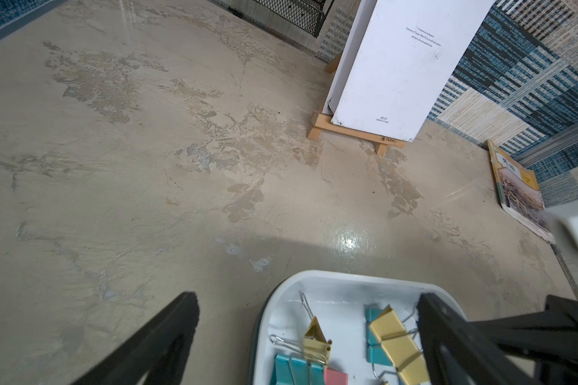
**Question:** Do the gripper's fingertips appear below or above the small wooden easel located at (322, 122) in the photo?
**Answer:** below

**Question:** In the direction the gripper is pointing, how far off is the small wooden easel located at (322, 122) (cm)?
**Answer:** 29.2

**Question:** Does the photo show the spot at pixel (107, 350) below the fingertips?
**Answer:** yes

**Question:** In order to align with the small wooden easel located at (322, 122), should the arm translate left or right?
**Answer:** right

